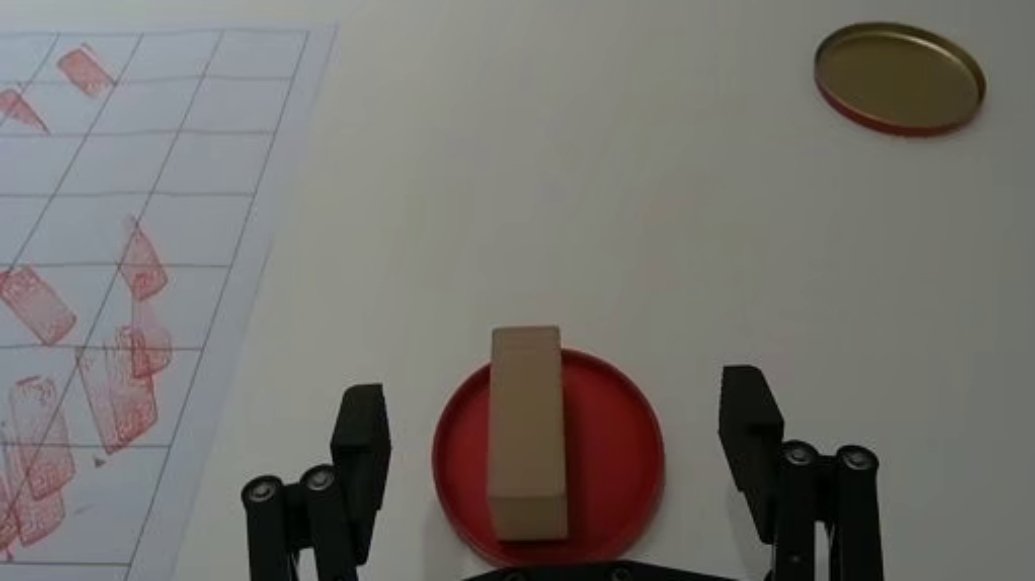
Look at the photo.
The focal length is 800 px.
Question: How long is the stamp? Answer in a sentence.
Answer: I make the stamp about 54 mm.

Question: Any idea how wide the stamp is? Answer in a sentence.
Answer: It measures about 18 mm.

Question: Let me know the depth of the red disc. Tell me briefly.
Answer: Around 224 mm.

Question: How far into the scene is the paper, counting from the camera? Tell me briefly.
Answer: 318 mm, roughly.

